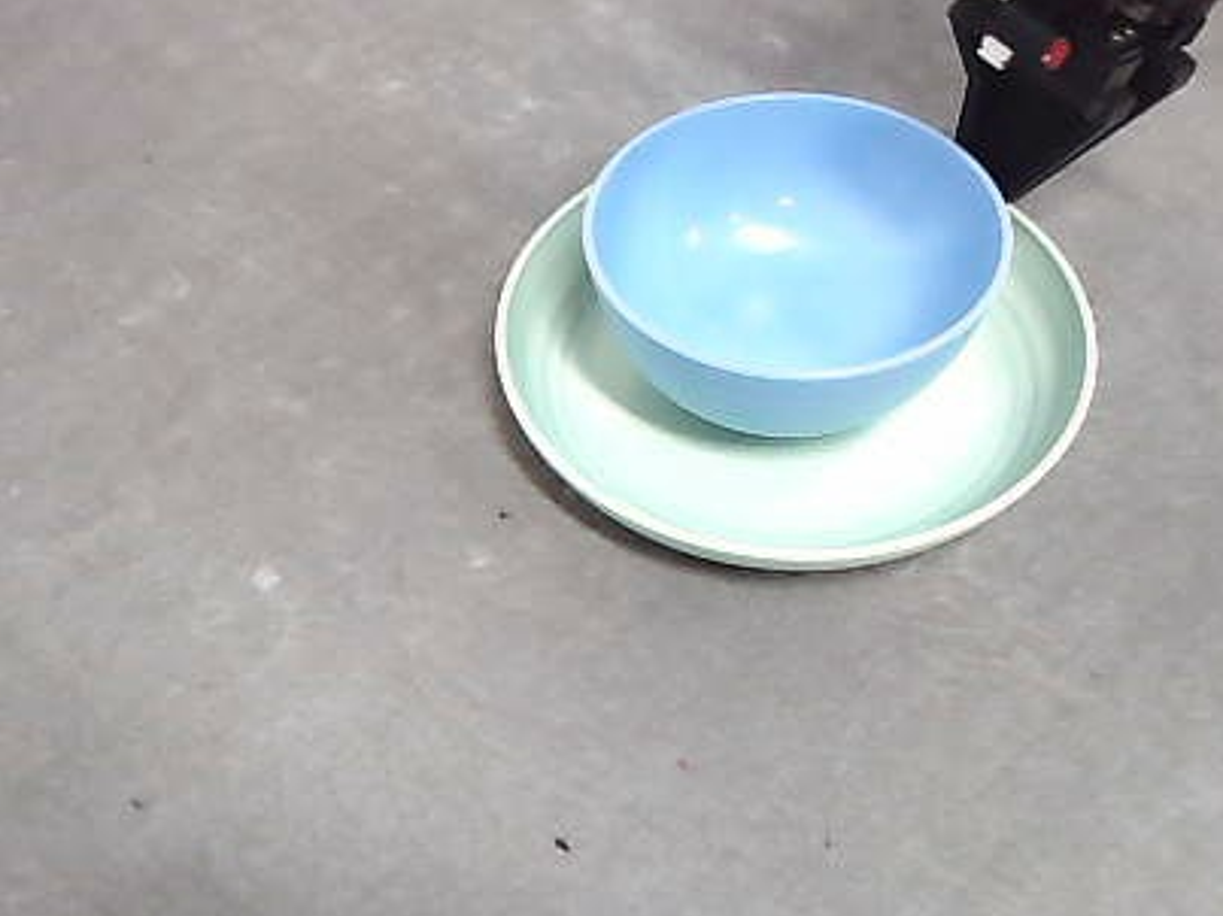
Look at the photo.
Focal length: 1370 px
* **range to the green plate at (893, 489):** 44.2 centimeters.
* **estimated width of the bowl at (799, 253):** 13.2 centimeters.
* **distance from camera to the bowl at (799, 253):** 49.5 centimeters.
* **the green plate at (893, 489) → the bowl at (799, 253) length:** 10.8 centimeters.
